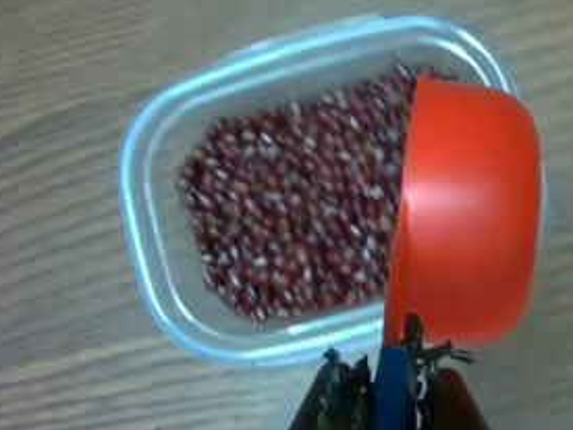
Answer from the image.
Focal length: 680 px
Query: Compared to the spot at pixel column 401, row 370, how much farther from the lens is the spot at pixel column 52, row 165?
Result: 27.3 cm
Query: Taking depth into account, what's the distance between the spot at pixel column 567, row 304 and the spot at pixel column 561, row 225?
Result: 3.7 cm
Query: the depth at the spot at pixel column 194, row 269?
Result: 29.4 cm
Query: What's the camera depth reading for the spot at pixel column 275, row 215?
Result: 29.5 cm
Query: is the spot at pixel column 567, row 304 further away than 20 cm from cam
Result: Yes
Query: Quick one: depth of the spot at pixel column 561, row 225?
Result: 30.7 cm
Query: I want to know how far the spot at pixel column 69, row 397 is from the camera.
Result: 35.4 cm
Query: Let me check the distance from the spot at pixel column 401, row 370 to the spot at pixel column 69, row 397.
Result: 29.7 cm
